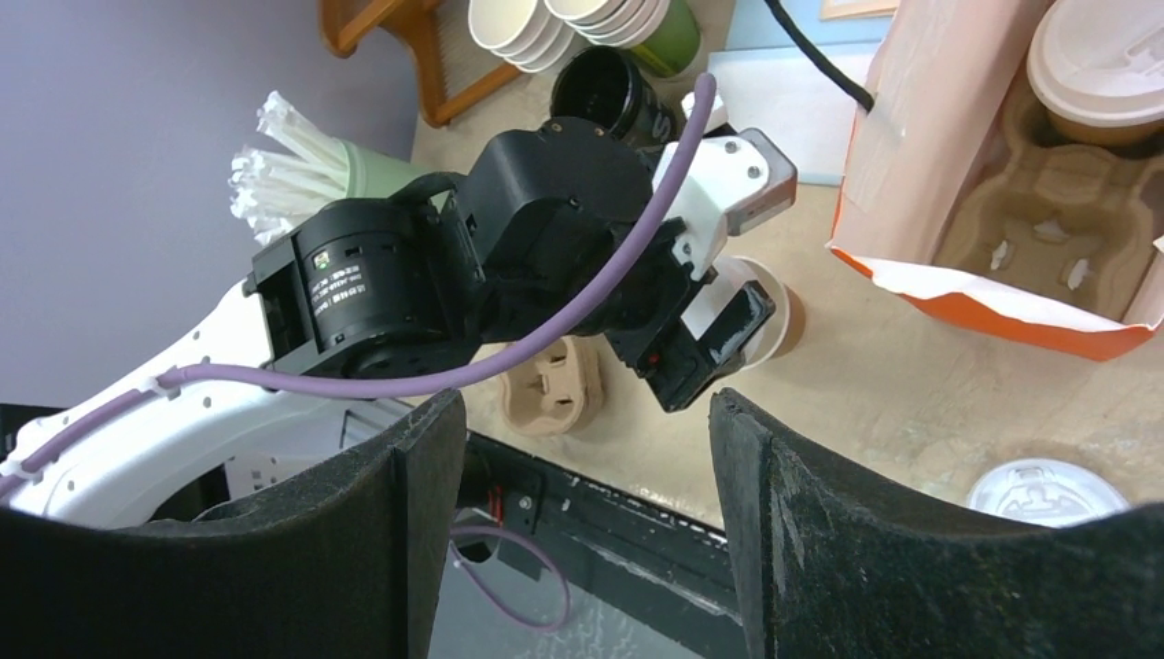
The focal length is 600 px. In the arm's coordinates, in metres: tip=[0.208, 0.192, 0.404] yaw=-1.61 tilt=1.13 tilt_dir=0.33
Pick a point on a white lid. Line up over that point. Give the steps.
White lid: at (1097, 47)
Going straight down, the gripper lands at: (895, 402)
Gap right in the image ≈ 0.127 m
Gap up in the image ≈ 0.185 m
Image right, in the arm's axes = (cos(yaw), sin(yaw)) = (cos(-1.61), sin(-1.61)) = (-0.039, -0.999)
Image up, in the arm's axes = (-sin(yaw), cos(yaw)) = (0.999, -0.039)
Move = gap right × image right + gap up × image up = 0.127 × (-0.039, -0.999) + 0.185 × (0.999, -0.039) = (0.180, -0.134) m
Target = tip + move = (0.208, 0.192) + (0.180, -0.134) = (0.388, 0.058) m
Distance to move = √(0.180² + (-0.134)²) = 0.224 m
Lined up to begin with (within 0.02 m)? 0.224 ≥ 0.02, so no
